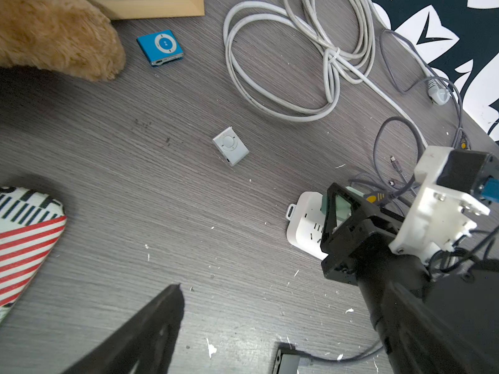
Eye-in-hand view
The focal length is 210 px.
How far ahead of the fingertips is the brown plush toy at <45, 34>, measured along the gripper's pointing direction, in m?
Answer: 0.136 metres
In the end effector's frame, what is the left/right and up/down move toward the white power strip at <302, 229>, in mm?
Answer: 29 millimetres right; 87 millimetres down
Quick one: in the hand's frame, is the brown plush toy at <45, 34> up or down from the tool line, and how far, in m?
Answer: 0.109 metres up
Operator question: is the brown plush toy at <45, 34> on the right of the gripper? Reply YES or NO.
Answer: NO
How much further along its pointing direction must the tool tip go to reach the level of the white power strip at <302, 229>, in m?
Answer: 0.151 metres
